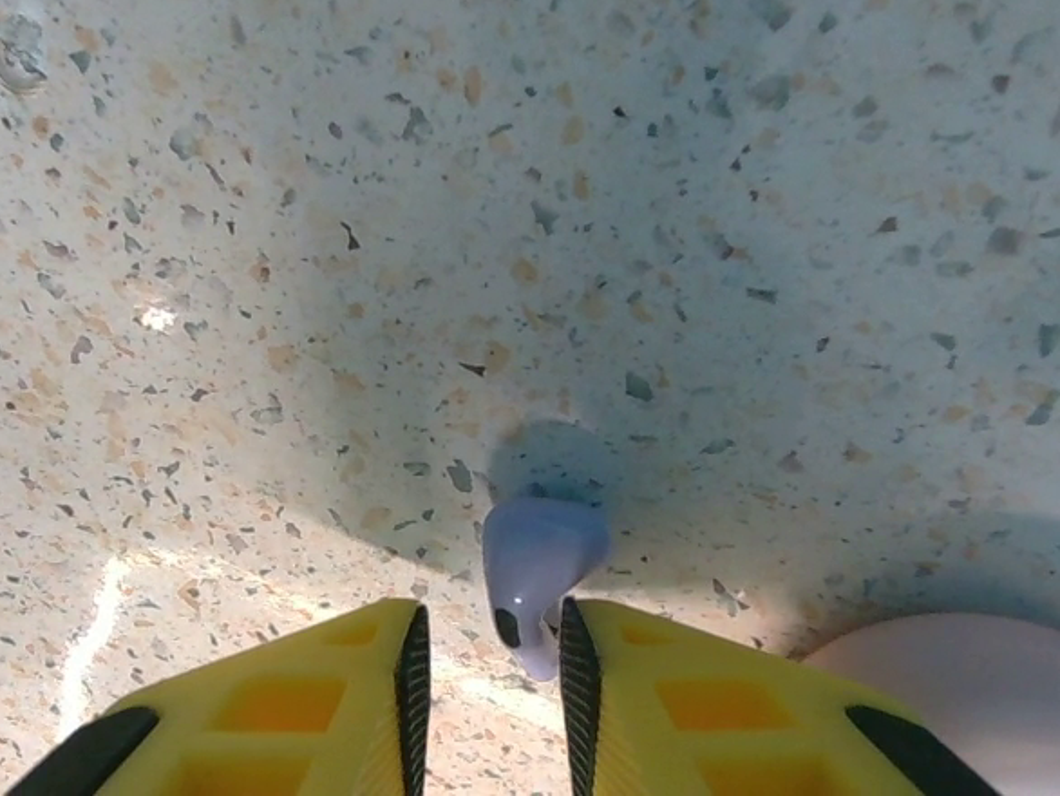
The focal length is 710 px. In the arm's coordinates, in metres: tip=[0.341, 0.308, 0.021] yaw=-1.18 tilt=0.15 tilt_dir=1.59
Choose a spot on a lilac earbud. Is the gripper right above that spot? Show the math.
Lilac earbud: pixel (543, 543)
Spot straight below the gripper: (494, 632)
Offset right in the picture ~ 0.007 m
Offset up in the picture ~ 0.013 m
Picture right, in the arm's axes = (cos(yaw), sin(yaw)) = (cos(-1.18), sin(-1.18)) = (0.381, -0.925)
Picture up, in the arm's axes = (-sin(yaw), cos(yaw)) = (0.925, 0.381)
Move = offset right * picture right + offset up * picture up = 0.007 * (0.381, -0.925) + 0.013 * (0.925, 0.381) = (0.015, -0.002) m
New position = tip + move = (0.341, 0.308) + (0.015, -0.002) = (0.356, 0.306) m
Length of the move = sqrt(0.015**2 + (-0.002)**2) = 0.015 m
Lined up (within 0.02 m)? 0.015 < 0.02, so yes
